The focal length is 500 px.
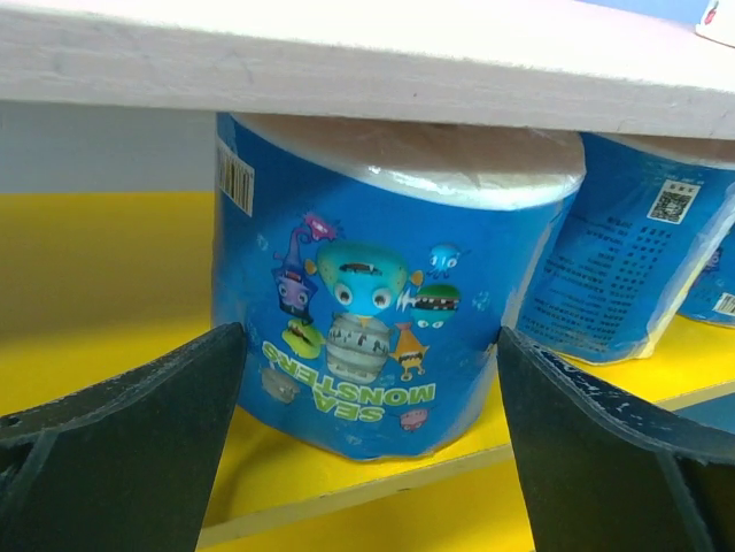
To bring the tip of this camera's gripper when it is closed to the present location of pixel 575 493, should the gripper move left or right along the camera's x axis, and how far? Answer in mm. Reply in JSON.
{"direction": "right", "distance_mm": 38}

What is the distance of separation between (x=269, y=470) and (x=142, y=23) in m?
0.129

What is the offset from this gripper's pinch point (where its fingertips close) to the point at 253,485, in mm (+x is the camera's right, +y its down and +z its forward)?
(-35, 45, 2)

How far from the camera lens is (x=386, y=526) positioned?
0.933 feet

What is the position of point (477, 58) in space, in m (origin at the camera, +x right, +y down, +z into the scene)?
(0.020, -0.039, 0.088)

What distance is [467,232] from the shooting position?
0.351 ft

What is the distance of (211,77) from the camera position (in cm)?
7.5

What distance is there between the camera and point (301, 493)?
152mm

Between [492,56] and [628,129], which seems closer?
[492,56]

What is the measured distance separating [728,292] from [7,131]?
0.383m

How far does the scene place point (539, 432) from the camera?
109mm

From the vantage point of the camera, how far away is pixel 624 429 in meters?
0.075

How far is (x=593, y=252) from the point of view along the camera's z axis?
0.194 meters

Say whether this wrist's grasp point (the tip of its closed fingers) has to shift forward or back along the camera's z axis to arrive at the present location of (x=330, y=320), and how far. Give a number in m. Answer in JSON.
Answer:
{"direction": "back", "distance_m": 0.025}

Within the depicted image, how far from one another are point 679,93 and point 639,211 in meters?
0.078

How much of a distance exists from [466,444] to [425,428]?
0.032 meters

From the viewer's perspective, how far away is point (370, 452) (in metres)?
0.157

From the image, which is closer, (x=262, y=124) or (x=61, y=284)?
(x=262, y=124)

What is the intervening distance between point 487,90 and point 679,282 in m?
0.158

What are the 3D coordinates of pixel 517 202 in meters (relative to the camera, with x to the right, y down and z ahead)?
(0.033, -0.016, 0.107)

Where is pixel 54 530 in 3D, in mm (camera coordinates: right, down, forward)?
(-41, 34, 67)

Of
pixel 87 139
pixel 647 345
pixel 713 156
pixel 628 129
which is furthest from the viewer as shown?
pixel 87 139

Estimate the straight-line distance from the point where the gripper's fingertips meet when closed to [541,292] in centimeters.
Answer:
10.0

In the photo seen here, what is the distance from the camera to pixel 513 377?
0.130 meters

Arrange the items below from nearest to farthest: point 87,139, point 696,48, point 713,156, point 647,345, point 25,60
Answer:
point 25,60 < point 713,156 < point 696,48 < point 647,345 < point 87,139

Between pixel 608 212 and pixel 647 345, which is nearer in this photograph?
pixel 608 212

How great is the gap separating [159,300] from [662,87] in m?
0.196
